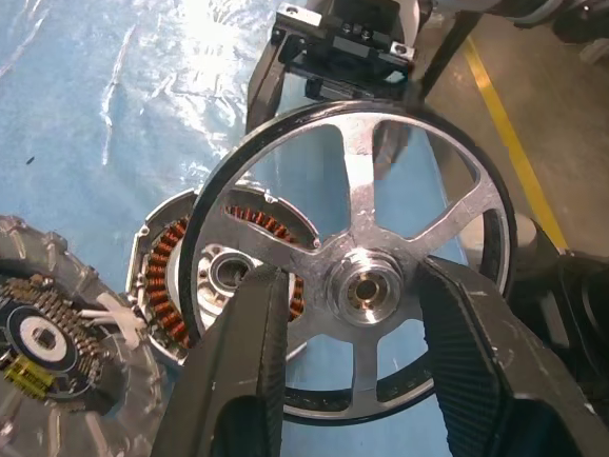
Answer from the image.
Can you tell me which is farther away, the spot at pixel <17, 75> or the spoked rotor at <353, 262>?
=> The spot at pixel <17, 75>.
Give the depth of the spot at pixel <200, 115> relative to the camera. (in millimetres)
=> 283 millimetres.
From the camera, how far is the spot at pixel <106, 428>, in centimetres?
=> 12.1 centimetres.
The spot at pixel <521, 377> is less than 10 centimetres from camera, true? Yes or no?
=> Yes.
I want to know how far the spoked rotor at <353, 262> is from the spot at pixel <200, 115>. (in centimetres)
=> 22.3 centimetres.
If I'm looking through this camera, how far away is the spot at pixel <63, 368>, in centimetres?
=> 12.9 centimetres.
